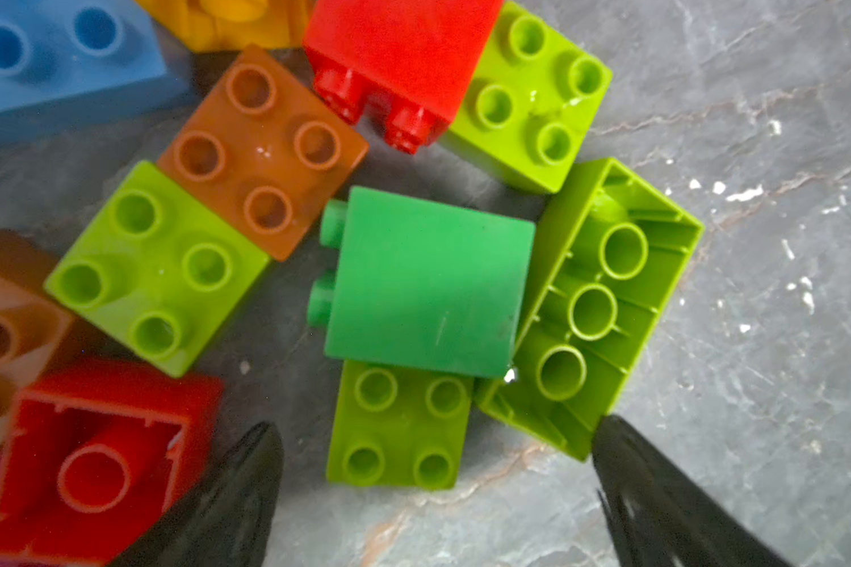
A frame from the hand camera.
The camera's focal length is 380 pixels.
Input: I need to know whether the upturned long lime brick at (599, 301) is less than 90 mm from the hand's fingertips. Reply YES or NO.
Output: YES.
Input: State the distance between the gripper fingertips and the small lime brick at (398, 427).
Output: 1.5 cm.
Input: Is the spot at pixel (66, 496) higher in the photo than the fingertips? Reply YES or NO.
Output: NO.
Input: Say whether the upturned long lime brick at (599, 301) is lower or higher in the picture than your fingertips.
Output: Higher.
